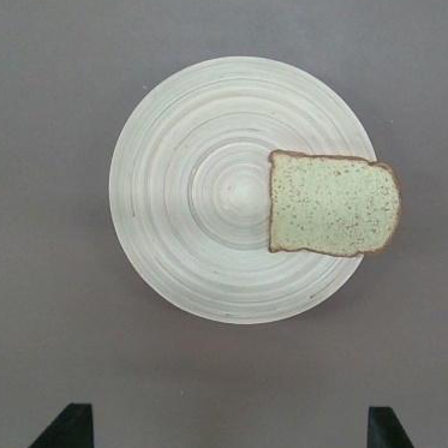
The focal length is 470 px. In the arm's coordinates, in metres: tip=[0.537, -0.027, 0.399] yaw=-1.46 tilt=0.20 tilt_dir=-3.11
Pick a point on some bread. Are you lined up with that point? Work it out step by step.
Bread: pixel (334, 203)
Spot straight below the gripper: (258, 197)
Error right in the picture: about 0.085 m
Error up in the picture: about 0.001 m
Picture right, in the arm's axes = (cos(yaw), sin(yaw)) = (cos(-1.46), sin(-1.46)) = (0.111, -0.994)
Picture up, in the arm's axes = (-sin(yaw), cos(yaw)) = (0.994, 0.111)
Move = error right * picture right + error up * picture up = 0.085 * (0.111, -0.994) + 0.001 * (0.994, 0.111) = (0.010, -0.084) m
Goal = tip + move = (0.537, -0.027) + (0.010, -0.084) = (0.547, -0.111) m
Length of the move = sqrt(0.010^2 + (-0.084)^2) = 0.085 m
Lined up (within 0.02 m)? 0.085 >= 0.02, so no
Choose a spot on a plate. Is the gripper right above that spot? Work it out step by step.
Plate: pixel (190, 161)
Spot straight below the gripper: (258, 197)
Error right in the picture: about -0.077 m
Error up in the picture: about 0.044 m
Picture right, in the arm's axes = (cos(yaw), sin(yaw)) = (cos(-1.46), sin(-1.46)) = (0.111, -0.994)
Picture up, in the arm's axes = (-sin(yaw), cos(yaw)) = (0.994, 0.111)
Move = error right * picture right + error up * picture up = -0.077 * (0.111, -0.994) + 0.044 * (0.994, 0.111) = (0.035, 0.081) m
Goal = tip + move = (0.537, -0.027) + (0.035, 0.081) = (0.572, 0.054) m
Length of the move = sqrt(0.035^2 + 0.081^2) = 0.088 m
Lined up (within 0.02 m)? 0.088 >= 0.02, so no
